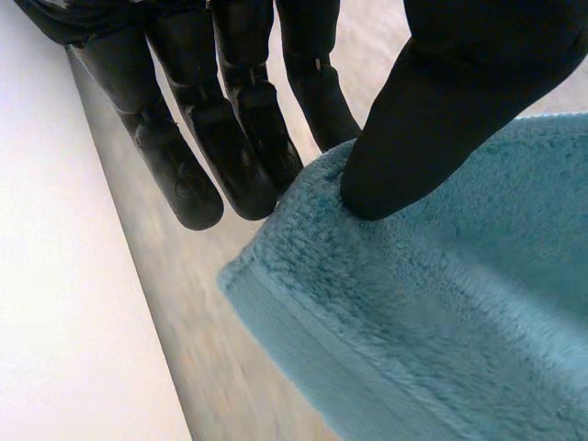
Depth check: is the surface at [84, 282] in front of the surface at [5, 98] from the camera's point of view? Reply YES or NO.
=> YES
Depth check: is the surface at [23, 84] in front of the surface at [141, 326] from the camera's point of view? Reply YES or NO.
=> NO
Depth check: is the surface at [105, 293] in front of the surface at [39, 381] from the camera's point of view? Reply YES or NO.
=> NO
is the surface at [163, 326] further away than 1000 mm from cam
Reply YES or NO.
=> NO
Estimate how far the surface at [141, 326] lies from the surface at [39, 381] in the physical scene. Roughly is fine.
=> About 221 mm
